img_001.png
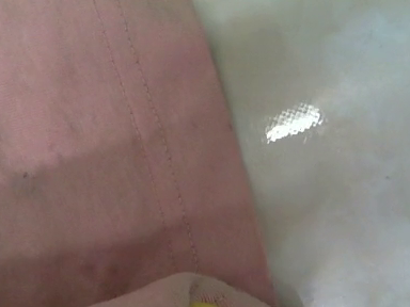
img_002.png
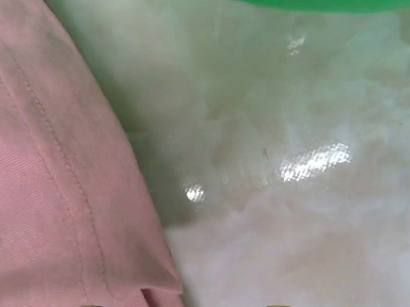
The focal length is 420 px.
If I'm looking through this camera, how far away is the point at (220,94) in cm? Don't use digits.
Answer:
fifteen centimetres
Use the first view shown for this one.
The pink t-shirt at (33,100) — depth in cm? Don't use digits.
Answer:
twelve centimetres
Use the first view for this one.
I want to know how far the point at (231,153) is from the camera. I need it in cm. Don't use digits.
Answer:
twelve centimetres
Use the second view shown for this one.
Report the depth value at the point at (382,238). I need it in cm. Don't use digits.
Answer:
fourteen centimetres
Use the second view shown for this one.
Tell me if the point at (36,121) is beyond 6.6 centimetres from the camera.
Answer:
yes
